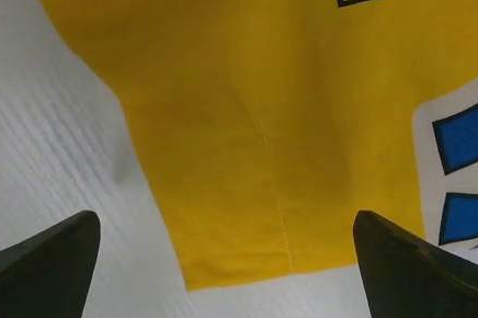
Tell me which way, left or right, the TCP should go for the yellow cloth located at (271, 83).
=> right
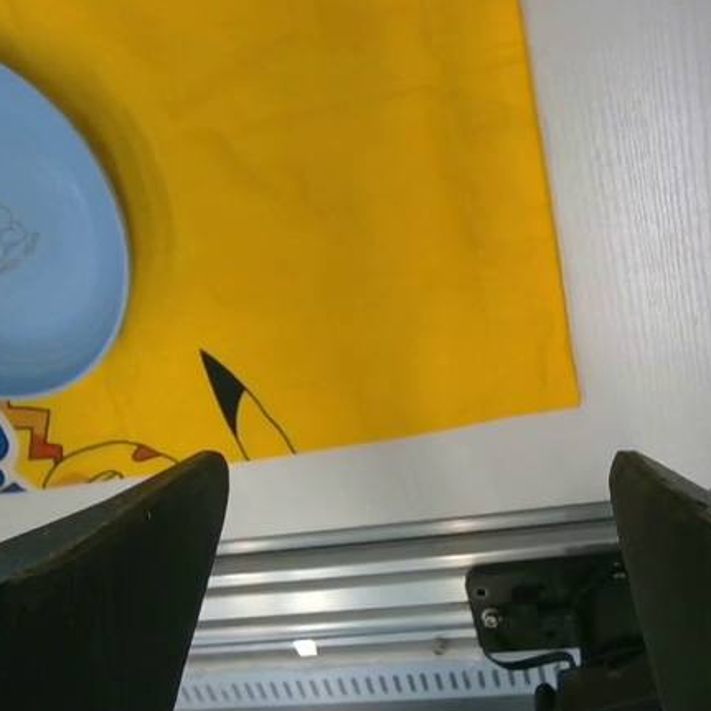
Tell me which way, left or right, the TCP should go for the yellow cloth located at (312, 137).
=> left
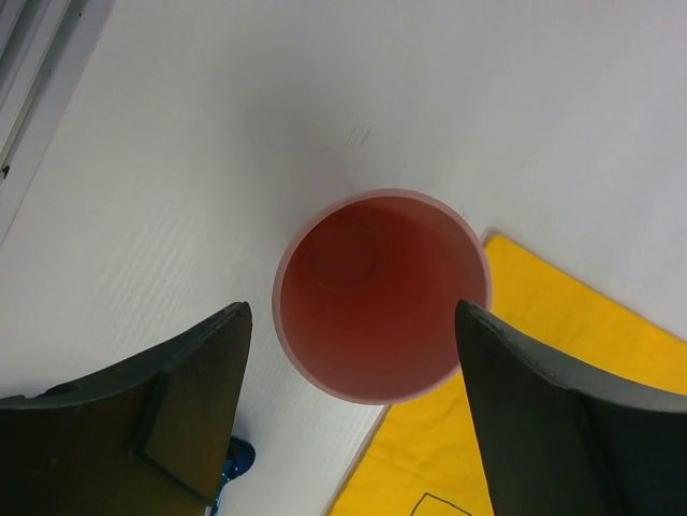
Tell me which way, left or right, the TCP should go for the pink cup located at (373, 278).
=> right
